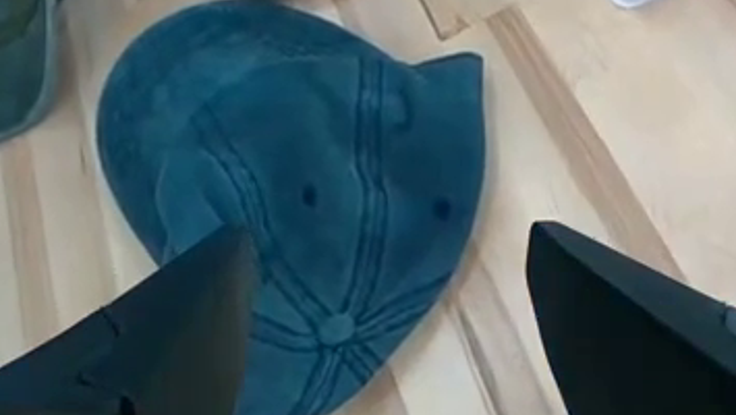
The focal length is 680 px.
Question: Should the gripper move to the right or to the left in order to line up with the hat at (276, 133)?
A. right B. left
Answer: B

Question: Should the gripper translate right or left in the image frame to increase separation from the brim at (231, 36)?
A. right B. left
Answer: A

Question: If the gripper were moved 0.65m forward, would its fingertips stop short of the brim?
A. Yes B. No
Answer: B

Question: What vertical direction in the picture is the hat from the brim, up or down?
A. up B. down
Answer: B

